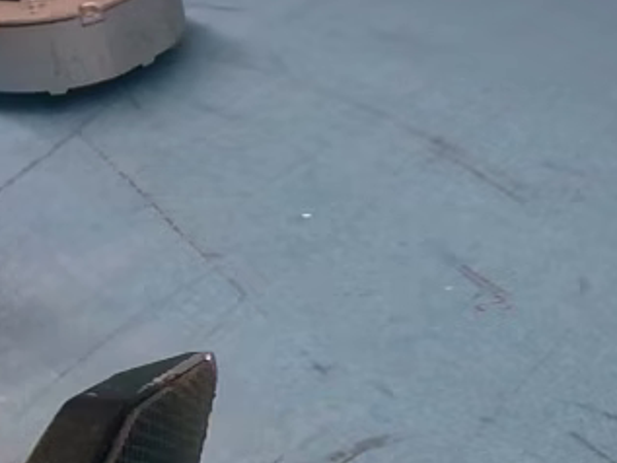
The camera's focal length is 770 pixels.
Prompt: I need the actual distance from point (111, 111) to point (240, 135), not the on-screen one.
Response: 2.2 inches.

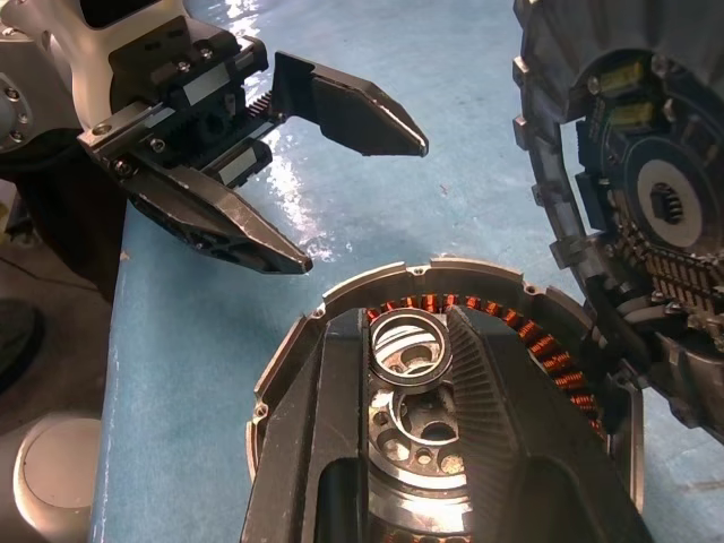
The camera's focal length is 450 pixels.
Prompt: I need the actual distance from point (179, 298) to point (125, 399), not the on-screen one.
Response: 1.9 inches.

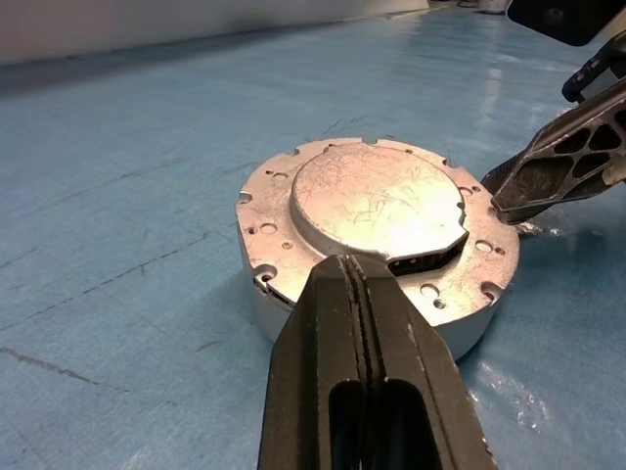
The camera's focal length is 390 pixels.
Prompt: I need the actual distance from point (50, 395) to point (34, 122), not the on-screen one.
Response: 10.2 inches.

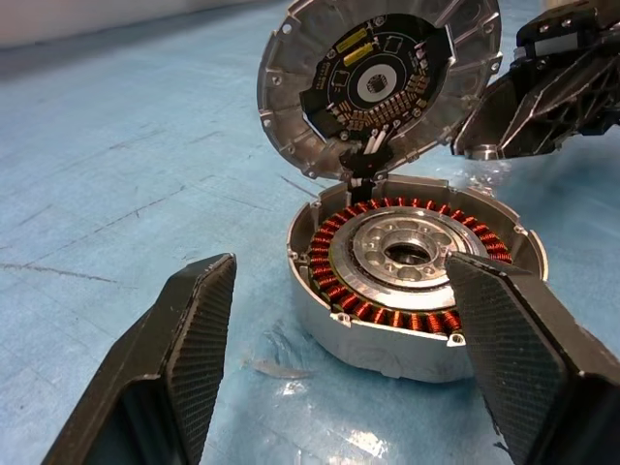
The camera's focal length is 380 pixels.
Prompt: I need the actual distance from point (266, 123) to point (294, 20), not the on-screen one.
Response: 1.4 inches.

